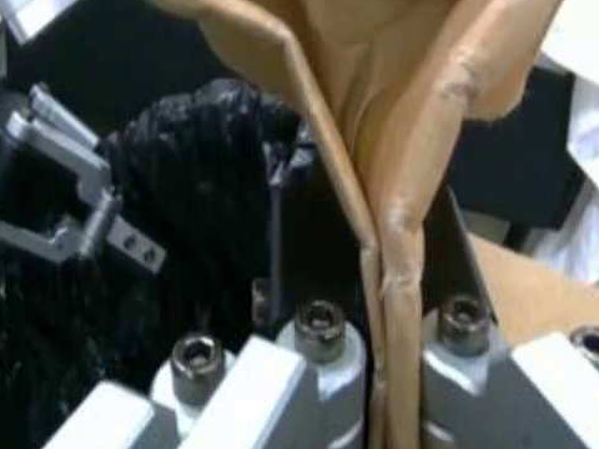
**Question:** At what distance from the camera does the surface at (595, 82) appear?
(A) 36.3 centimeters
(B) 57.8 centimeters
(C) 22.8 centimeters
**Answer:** (B)

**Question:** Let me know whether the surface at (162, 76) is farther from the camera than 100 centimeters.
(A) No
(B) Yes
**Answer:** (A)

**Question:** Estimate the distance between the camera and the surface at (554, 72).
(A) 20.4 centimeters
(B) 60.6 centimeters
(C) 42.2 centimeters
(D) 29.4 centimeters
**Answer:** (B)

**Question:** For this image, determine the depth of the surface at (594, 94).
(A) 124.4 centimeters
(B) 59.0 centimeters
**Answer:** (B)

